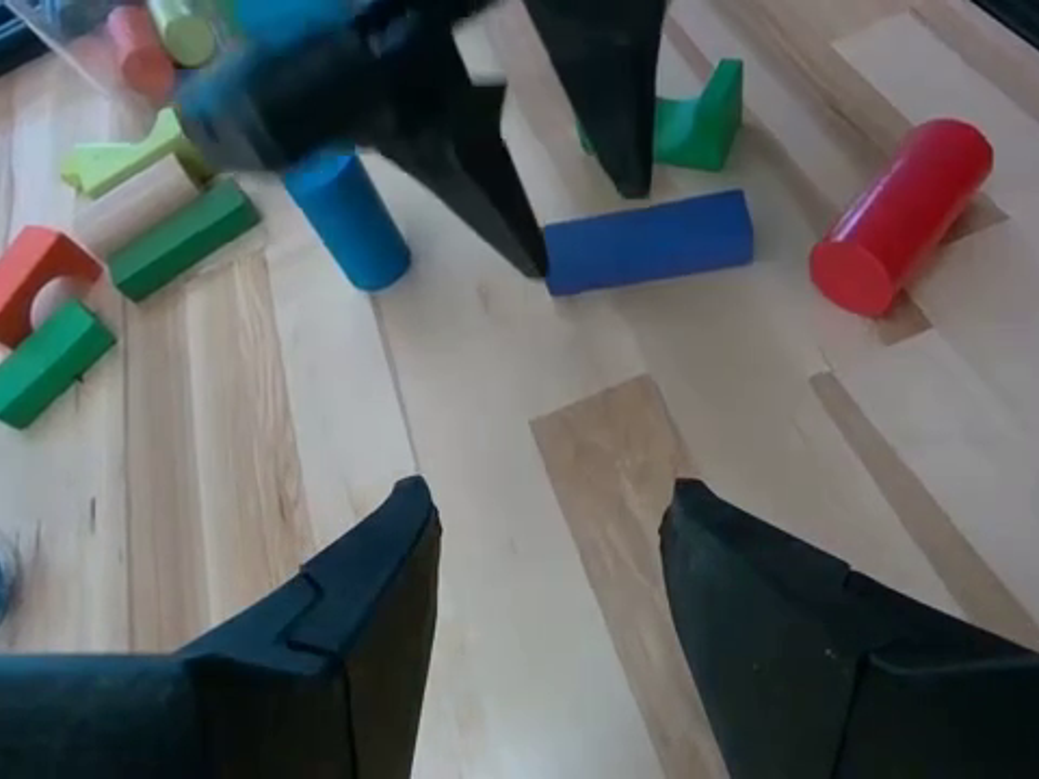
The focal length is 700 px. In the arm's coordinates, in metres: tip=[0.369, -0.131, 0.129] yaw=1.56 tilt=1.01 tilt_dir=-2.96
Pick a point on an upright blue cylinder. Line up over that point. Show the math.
Upright blue cylinder: at (349, 217)
Where the gripper would land: (640, 690)
Error right in the picture ≈ -0.081 m
Error up in the picture ≈ 0.163 m
Picture right, in the arm's axes = (cos(yaw), sin(yaw)) = (cos(1.56), sin(1.56)) = (0.011, 1.000)
Picture up, in the arm's axes = (-sin(yaw), cos(yaw)) = (-1.000, 0.011)
Move = error right × picture right + error up × picture up = -0.081 × (0.011, 1.000) + 0.163 × (-1.000, 0.011) = (-0.164, -0.079) m
Goal = tip + move = (0.369, -0.131) + (-0.164, -0.079) = (0.205, -0.210) m
Length of the move = √((-0.164)² + (-0.079)²) = 0.182 m
Lined up to begin with (within 0.02 m)? 0.182 ≥ 0.02, so no
